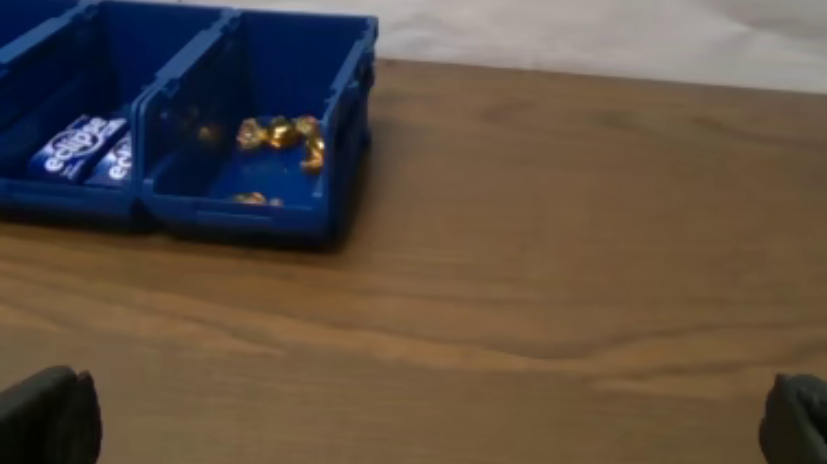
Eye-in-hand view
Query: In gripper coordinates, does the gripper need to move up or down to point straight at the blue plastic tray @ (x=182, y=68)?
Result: Shift down.
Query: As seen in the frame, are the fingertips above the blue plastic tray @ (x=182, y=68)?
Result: No.
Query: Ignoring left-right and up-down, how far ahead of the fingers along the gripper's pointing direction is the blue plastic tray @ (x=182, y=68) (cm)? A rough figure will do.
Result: Approx. 29 cm.
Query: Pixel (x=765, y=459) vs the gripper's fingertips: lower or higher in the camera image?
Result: In the camera image, pixel (x=765, y=459) appears lower than the gripper's fingertips.
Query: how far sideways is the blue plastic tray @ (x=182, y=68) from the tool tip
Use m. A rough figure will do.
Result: 0.15 m left, approximately.
